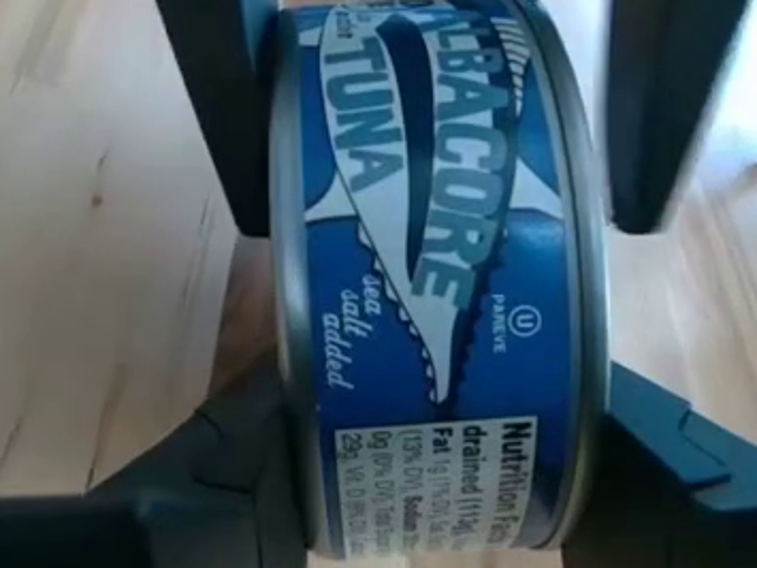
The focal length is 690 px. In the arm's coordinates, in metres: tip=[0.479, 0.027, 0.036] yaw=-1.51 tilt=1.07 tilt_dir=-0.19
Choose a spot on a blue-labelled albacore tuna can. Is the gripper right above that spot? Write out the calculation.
Blue-labelled albacore tuna can: at (429, 255)
Spot straight below the gripper: (338, 443)
Offset right in the picture ≈ -0.021 m (as if seen from straight overhead; perspective puts the point's pixel right of the landing spot)
Offset up in the picture ≈ -0.011 m (as if seen from straight overhead; perspective puts the point's pixel above the landing spot)
Picture right, in the arm's axes = (cos(yaw), sin(yaw)) = (cos(-1.51), sin(-1.51)) = (0.061, -0.998)
Picture up, in the arm's axes = (-sin(yaw), cos(yaw)) = (0.998, 0.061)
Move = offset right × picture right + offset up × picture up = -0.021 × (0.061, -0.998) + (-0.011) × (0.998, 0.061) = (-0.012, 0.020) m
Target = tip + move = (0.479, 0.027) + (-0.012, 0.020) = (0.467, 0.047) m
Distance to move = √((-0.012)² + 0.020²) = 0.023 m
Lined up (within 0.02 m)? 0.023 ≥ 0.02, so no
